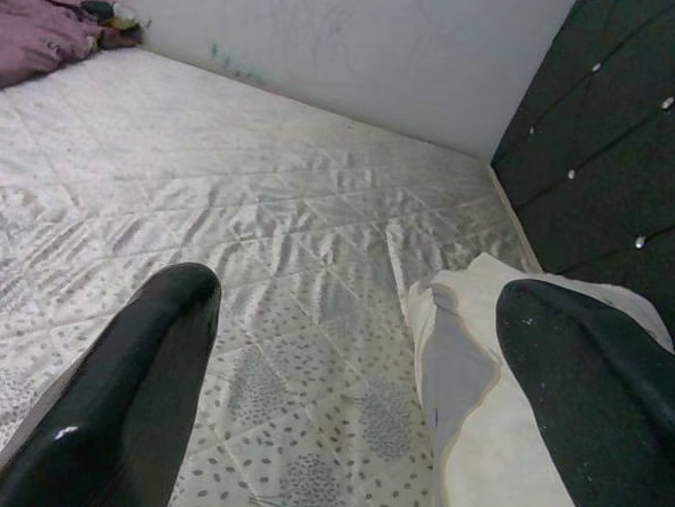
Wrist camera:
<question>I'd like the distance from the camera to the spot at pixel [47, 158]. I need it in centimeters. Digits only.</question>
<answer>72.5</answer>
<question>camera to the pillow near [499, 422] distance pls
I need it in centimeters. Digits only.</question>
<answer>40.7</answer>
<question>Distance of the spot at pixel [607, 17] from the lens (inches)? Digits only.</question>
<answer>37.0</answer>
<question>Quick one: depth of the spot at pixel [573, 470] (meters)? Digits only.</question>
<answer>0.077</answer>
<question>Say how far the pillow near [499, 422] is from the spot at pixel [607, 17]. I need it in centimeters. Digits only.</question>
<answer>91.1</answer>
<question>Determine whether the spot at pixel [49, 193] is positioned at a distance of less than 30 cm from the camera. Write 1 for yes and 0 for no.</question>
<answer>0</answer>
